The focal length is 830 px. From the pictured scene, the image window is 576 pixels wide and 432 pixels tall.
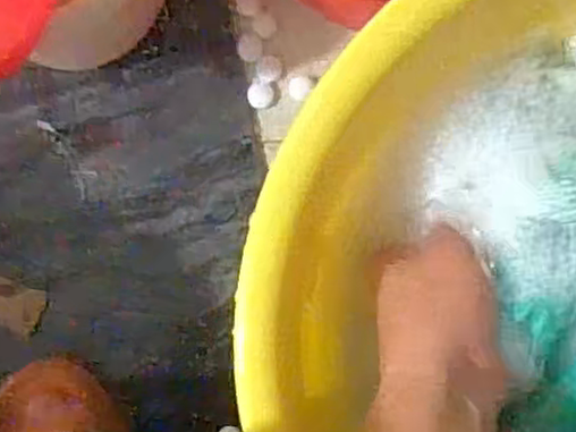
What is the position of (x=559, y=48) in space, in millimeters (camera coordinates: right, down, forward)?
(124, -76, 402)

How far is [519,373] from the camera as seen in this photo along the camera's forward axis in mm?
359

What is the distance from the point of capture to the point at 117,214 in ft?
2.15

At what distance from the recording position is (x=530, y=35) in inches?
15.69

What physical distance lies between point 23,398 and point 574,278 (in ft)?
1.47

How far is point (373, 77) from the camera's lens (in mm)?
327

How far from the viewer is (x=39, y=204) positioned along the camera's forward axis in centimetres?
66.1

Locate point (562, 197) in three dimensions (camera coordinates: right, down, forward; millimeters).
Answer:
(115, -7, 359)

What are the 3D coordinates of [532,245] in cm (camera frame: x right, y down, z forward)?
(10.3, 1.3, 36.0)

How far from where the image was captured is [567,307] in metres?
0.36

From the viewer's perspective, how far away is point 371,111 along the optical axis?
0.39m

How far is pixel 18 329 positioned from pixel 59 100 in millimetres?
186

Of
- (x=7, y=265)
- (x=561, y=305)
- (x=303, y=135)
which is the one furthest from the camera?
(x=7, y=265)

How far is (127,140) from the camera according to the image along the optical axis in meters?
0.66

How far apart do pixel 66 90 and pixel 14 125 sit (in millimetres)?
51

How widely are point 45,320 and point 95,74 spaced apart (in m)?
0.20

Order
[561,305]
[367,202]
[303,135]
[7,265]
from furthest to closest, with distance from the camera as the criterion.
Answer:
[7,265] > [367,202] > [561,305] > [303,135]

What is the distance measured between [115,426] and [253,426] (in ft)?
1.10

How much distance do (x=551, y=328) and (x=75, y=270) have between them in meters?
0.41

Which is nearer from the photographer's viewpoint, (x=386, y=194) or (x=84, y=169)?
(x=386, y=194)

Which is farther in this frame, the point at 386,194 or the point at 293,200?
the point at 386,194

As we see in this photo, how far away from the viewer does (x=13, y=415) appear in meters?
0.63

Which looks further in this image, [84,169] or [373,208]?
[84,169]
